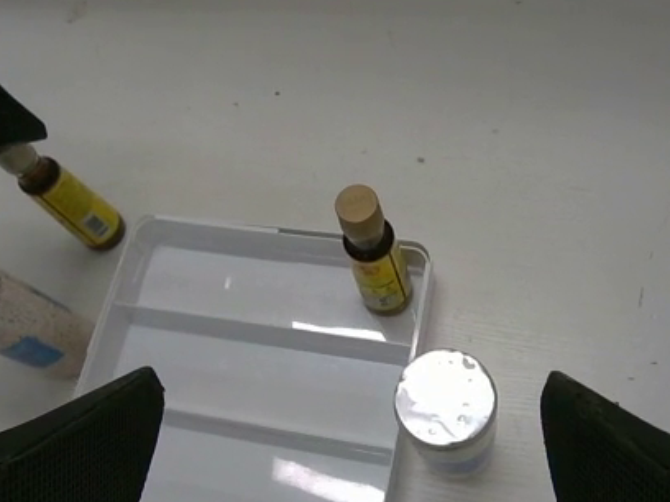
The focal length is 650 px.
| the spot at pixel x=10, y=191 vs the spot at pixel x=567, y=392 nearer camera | The spot at pixel x=567, y=392. |
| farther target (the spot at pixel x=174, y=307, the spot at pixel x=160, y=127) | The spot at pixel x=160, y=127. |
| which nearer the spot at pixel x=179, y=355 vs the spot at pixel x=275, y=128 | The spot at pixel x=179, y=355. |
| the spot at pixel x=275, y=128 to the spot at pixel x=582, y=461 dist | 57.9 cm. |
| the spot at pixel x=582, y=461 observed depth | 11.3 cm. |
